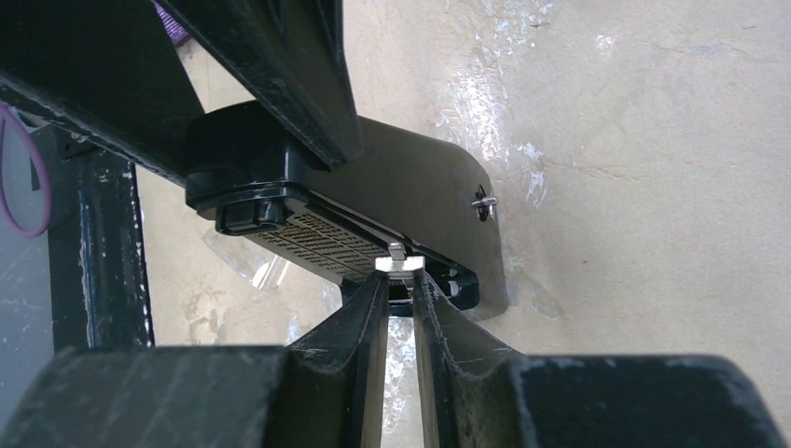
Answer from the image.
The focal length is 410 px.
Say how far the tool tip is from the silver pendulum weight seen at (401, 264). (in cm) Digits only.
1.5
